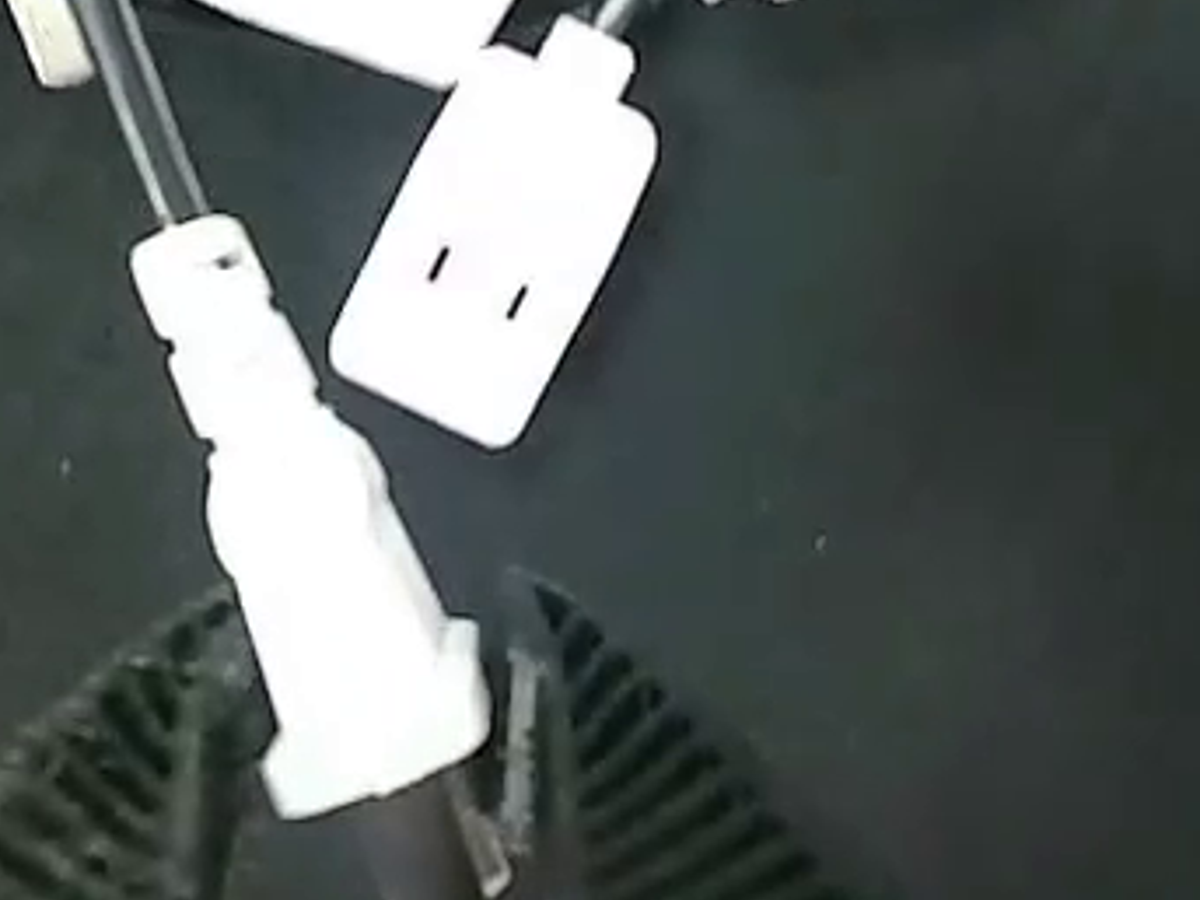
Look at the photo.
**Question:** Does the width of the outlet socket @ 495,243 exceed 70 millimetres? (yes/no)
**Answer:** No.

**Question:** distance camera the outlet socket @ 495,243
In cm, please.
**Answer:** About 21.2 centimetres.

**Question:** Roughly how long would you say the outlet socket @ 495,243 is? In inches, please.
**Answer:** About 2.2 inches.

